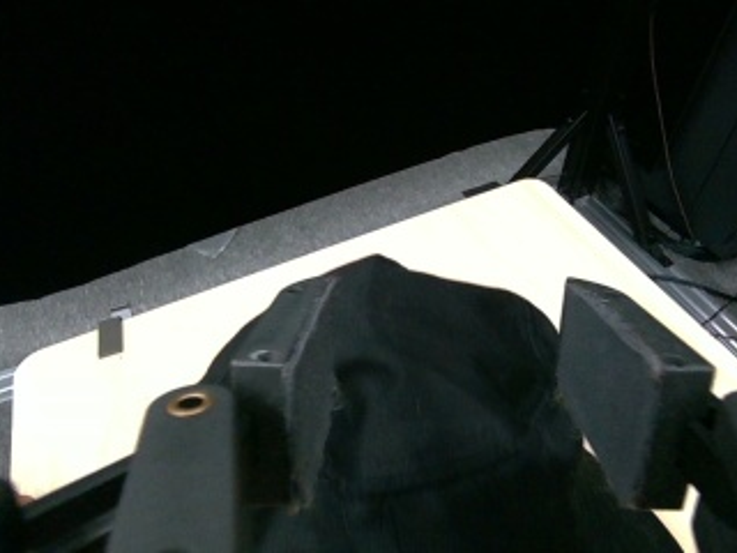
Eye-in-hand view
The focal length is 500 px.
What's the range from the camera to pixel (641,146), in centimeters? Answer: 137.1 cm
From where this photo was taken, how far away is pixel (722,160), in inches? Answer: 46.6 in
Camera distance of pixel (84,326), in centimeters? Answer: 122.4 cm
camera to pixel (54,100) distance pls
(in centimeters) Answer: 91.9 cm
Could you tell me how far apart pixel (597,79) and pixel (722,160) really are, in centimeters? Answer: 37.6 cm
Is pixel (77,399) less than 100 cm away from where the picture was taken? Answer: yes
